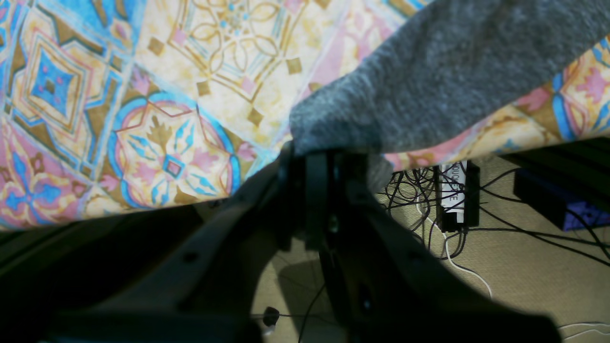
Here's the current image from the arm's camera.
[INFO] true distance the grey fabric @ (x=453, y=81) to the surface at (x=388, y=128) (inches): 1.3
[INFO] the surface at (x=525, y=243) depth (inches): 37.6
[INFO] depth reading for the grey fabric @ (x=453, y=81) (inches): 4.4
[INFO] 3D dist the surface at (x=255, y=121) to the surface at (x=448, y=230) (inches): 37.9
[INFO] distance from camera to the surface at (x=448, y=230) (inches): 36.2
